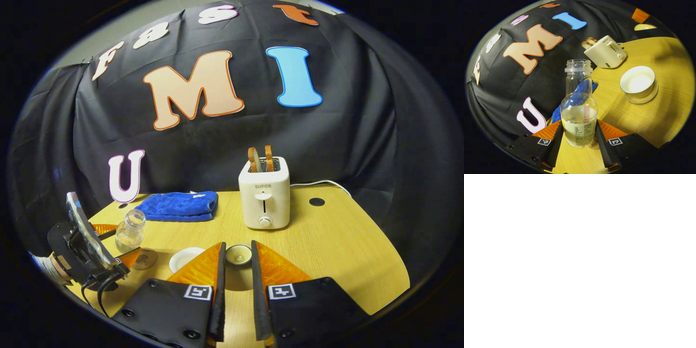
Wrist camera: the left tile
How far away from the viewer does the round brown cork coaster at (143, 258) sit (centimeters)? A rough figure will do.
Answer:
That's 29 centimeters.
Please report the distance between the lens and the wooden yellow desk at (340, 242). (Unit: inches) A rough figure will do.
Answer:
I'd estimate 10 inches.
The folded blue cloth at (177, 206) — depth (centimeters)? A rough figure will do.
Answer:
I'd say 53 centimeters.
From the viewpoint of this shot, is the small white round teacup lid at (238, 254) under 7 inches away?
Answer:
Yep
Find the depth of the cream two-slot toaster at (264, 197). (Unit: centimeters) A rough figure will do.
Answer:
33 centimeters, roughly.
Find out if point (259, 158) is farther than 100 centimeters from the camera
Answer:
Nope
